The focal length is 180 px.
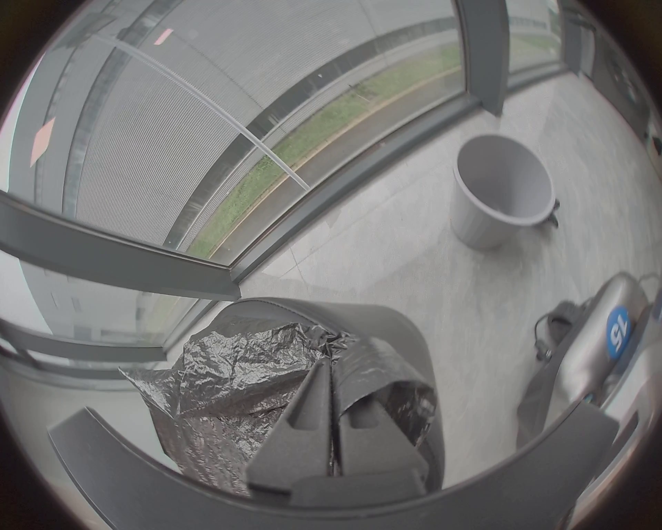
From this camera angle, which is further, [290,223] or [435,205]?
[290,223]

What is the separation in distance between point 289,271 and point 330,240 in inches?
8.32

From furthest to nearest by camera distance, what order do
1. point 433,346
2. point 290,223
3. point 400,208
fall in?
point 290,223 → point 400,208 → point 433,346

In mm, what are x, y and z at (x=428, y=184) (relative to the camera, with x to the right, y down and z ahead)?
(328, -278, 530)

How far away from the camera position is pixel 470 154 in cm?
30.6

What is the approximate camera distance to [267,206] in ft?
2.148

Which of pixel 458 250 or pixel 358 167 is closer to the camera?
pixel 458 250

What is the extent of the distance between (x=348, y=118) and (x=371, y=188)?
0.258 m

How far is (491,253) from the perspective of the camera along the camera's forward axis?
0.414 m

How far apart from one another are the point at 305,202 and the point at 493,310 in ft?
2.403

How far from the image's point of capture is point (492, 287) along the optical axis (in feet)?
1.311

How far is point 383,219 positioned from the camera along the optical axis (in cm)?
58.0

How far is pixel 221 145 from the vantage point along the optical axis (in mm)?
406

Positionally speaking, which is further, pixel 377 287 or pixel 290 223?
pixel 290 223

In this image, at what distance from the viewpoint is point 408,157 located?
57.5cm

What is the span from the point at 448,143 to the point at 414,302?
59.3 cm

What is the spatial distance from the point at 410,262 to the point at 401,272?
39 mm

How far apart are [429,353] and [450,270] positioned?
245 millimetres

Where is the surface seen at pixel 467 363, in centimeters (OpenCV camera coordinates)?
(38.0, 27.2, 39.2)

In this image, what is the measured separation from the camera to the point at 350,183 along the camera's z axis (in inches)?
24.34

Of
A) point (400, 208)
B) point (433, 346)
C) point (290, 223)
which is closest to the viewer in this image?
point (433, 346)

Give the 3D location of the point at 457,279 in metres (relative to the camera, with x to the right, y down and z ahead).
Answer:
(0.359, 0.038, 0.450)

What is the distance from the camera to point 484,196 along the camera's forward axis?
418 mm
